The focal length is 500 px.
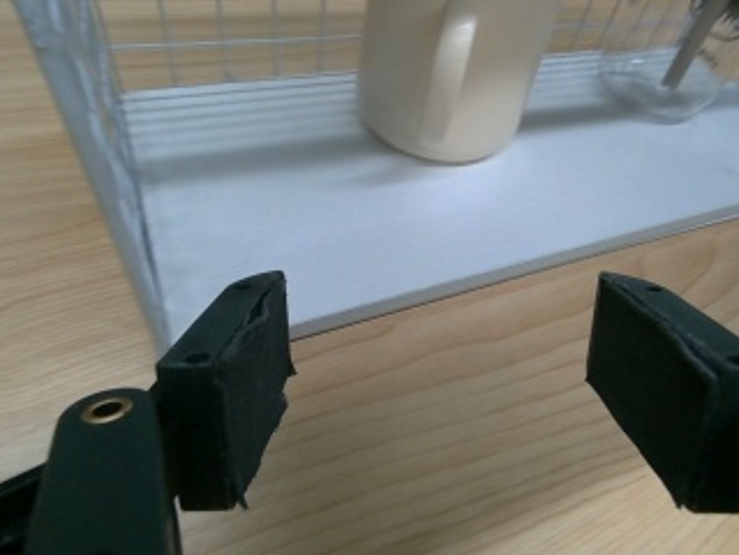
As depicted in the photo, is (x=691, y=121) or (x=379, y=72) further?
(x=691, y=121)

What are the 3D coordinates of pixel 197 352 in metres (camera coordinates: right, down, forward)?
(-0.025, 0.011, 0.073)

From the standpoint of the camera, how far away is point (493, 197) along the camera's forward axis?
0.23 metres

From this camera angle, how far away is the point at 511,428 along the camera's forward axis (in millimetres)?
178

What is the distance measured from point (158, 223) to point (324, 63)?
166mm

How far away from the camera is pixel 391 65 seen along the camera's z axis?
0.21 meters

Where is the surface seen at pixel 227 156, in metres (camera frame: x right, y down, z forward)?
(-0.063, -0.054, 0.225)

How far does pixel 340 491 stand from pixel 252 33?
285mm

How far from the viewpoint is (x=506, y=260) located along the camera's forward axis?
207mm

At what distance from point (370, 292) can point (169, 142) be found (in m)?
0.12

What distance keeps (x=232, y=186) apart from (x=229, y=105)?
5.8 cm

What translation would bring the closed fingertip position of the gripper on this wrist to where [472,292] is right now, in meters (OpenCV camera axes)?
(0.030, -0.001, 0.102)

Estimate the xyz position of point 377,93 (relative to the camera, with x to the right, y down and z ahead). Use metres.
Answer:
(0.004, -0.082, 0.224)

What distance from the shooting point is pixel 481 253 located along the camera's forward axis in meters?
0.21

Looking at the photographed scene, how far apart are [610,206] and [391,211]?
109 mm

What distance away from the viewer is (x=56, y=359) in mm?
174

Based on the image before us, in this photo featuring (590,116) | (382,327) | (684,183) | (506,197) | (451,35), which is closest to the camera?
(451,35)

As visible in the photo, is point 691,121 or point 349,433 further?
point 691,121

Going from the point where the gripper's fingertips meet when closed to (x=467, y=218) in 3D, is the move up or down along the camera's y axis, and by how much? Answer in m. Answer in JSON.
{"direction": "up", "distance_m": 0.033}

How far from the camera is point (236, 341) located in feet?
0.25

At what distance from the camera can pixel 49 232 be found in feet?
0.68

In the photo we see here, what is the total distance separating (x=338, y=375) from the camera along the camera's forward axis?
0.18 metres

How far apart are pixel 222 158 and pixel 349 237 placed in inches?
2.75

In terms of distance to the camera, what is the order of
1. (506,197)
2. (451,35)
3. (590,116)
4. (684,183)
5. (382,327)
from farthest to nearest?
(590,116) → (684,183) → (506,197) → (382,327) → (451,35)

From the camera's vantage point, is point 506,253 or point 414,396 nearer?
point 414,396

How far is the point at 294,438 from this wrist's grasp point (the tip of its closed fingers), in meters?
0.08

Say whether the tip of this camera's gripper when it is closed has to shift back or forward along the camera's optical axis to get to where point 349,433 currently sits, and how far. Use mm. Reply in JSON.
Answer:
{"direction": "forward", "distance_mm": 58}
